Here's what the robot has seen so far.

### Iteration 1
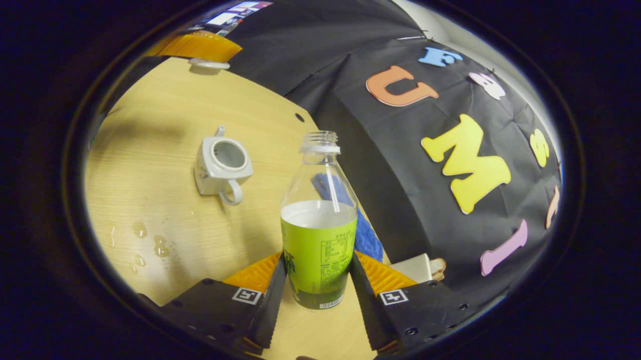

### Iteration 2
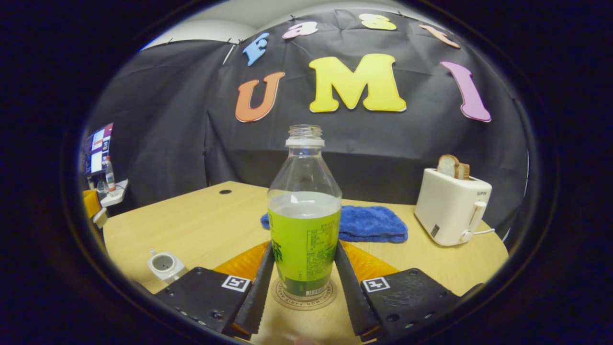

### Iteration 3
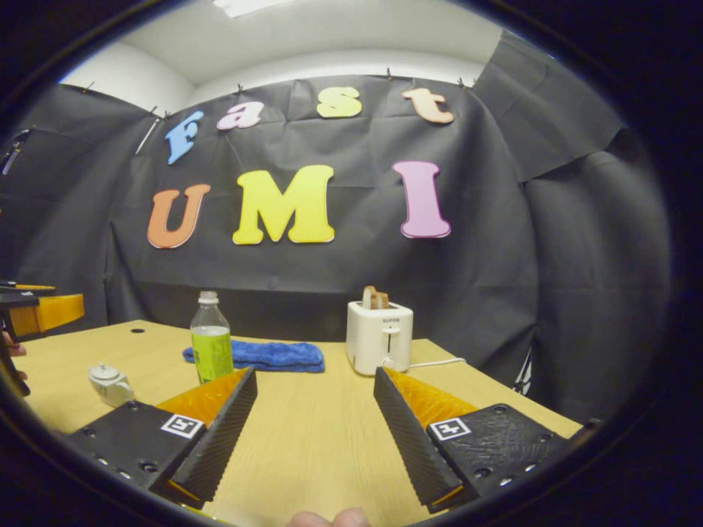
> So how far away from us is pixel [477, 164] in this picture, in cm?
From the viewpoint of this photo, pixel [477, 164] is 71.1 centimeters away.
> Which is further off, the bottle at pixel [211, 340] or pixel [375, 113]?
Of the bottle at pixel [211, 340] and pixel [375, 113], the one with the larger depth is pixel [375, 113].
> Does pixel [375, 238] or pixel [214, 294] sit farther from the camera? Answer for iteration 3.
Between pixel [375, 238] and pixel [214, 294], the more distant from the lens is pixel [375, 238].
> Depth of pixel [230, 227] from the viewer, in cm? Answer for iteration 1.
The distance between the lens and pixel [230, 227] is 18.6 centimeters.
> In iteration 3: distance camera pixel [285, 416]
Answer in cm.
The distance from the camera to pixel [285, 416] is 28.0 centimeters.
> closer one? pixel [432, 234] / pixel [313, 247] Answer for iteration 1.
Of the two, pixel [432, 234] and pixel [313, 247], the one nearest the camera is pixel [313, 247].
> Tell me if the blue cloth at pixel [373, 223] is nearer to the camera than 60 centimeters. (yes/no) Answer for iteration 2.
yes
